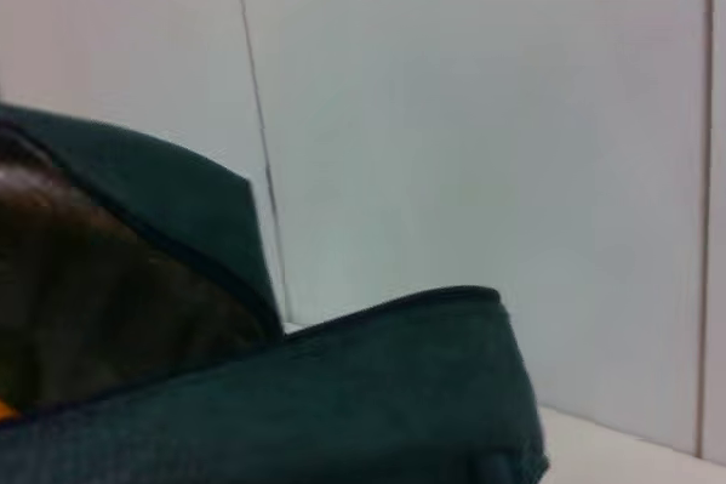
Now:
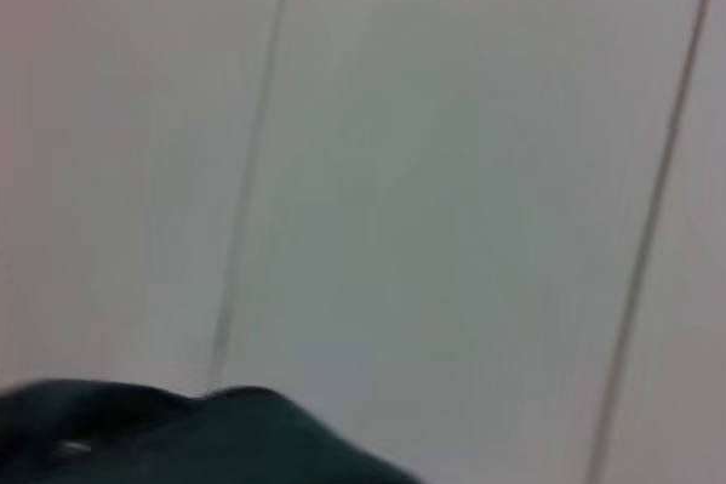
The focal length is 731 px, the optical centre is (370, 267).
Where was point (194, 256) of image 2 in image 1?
[236, 120]
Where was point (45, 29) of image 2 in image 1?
out of view
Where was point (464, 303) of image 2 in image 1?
[521, 38]
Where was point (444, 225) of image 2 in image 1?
out of view
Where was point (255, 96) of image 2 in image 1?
out of view
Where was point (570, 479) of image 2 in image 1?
[718, 205]
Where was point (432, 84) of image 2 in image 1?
out of view
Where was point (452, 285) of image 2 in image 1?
[500, 22]
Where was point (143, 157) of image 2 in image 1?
[155, 36]
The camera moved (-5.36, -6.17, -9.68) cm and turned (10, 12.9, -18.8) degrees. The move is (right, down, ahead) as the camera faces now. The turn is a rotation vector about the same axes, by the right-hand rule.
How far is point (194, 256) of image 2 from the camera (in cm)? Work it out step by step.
In image 1: (236, 120)
Lens distortion: small
Without the rotation = (236, 120) rotated by (-10, -12.9, 18.8) degrees = (101, 179)
Parallax in x = 101 - 194 = -93 px
Pixels from centre = 101 - 370 = -269 px
Depth = (focal length * move right - pixels from centre * move ahead) / parallax = (731 * (-5.36) - (-269) * (-9.68)) / (-93) = (-3918.16 - 2603.92) / (-93) = -6522.08 / (-93) = 70.1 cm
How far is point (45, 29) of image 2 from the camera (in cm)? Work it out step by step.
In image 1: out of view, so can't triangulate
Depth ≈ 88.3 cm
